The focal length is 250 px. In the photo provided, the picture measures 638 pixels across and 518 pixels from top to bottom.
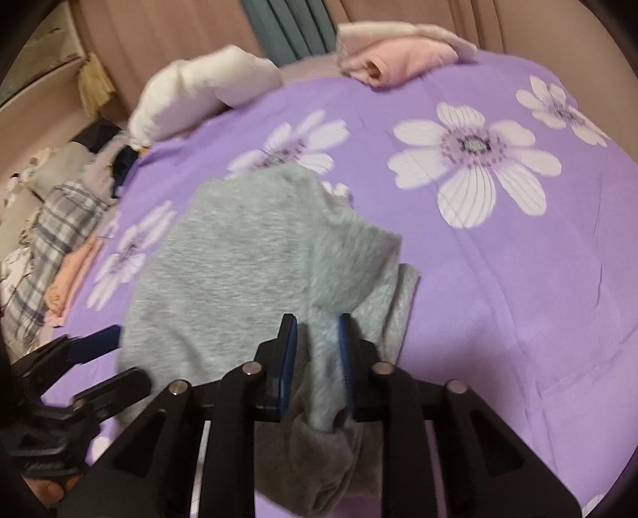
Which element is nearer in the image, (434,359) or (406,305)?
(434,359)

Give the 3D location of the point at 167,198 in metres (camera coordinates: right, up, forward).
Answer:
(-0.334, 0.136, 0.447)

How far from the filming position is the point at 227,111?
50.3 cm

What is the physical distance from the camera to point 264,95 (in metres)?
0.457

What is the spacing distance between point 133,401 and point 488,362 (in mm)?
190

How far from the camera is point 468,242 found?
0.150 m

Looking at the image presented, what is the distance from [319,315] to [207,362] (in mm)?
75

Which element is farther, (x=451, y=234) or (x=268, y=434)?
(x=451, y=234)

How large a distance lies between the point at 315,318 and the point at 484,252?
121 mm

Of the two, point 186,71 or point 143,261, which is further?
point 186,71

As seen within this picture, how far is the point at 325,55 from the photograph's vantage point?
832 millimetres

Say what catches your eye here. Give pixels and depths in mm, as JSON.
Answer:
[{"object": "grey garment", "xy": [239, 259], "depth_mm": 152}]

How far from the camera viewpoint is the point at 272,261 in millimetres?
146

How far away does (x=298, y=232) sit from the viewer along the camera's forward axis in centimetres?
14.4

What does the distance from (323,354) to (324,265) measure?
0.145ft

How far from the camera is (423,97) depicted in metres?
0.319

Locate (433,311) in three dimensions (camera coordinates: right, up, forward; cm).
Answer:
(6.6, -3.0, 13.0)

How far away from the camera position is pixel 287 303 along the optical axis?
0.441 ft
